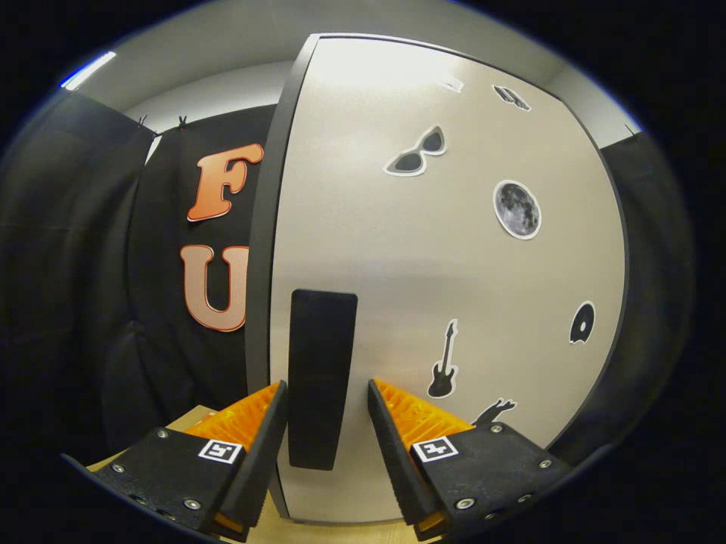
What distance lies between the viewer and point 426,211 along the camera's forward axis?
15.3cm

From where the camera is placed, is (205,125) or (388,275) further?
(205,125)

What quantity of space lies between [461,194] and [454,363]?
0.131 meters

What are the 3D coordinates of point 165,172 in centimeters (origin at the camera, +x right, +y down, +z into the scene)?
(-73.9, -46.3, 65.5)

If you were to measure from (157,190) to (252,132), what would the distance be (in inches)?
17.58

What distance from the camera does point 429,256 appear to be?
6.00 inches

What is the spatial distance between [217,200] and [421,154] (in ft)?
2.279

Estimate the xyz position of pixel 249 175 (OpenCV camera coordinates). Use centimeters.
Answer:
(-32.5, -33.7, 63.3)

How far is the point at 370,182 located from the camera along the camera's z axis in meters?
0.152

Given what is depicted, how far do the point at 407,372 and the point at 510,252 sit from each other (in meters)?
0.118

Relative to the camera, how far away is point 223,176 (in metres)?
0.637

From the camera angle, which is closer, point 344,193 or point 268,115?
point 344,193

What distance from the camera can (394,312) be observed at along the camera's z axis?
150 mm

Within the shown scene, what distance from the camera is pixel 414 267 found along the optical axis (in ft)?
0.497

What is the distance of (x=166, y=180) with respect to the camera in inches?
25.67

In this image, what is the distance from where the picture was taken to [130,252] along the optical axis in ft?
2.027

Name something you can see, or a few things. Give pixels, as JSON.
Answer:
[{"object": "black handle", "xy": [321, 378]}]

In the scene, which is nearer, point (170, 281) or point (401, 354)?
point (401, 354)
